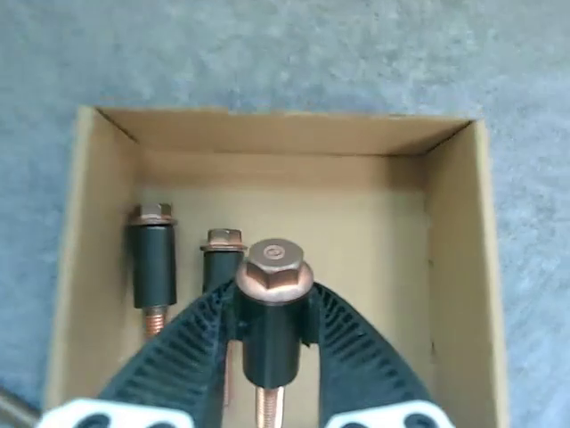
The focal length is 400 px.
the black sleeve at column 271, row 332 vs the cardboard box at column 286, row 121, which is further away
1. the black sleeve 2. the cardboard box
2
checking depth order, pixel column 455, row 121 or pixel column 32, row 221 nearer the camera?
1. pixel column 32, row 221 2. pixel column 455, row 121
2
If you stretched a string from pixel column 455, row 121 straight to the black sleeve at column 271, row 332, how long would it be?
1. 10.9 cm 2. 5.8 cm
1
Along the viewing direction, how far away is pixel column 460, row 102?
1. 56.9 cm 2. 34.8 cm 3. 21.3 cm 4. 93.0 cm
3
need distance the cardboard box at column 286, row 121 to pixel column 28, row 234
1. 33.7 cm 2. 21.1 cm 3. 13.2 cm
3
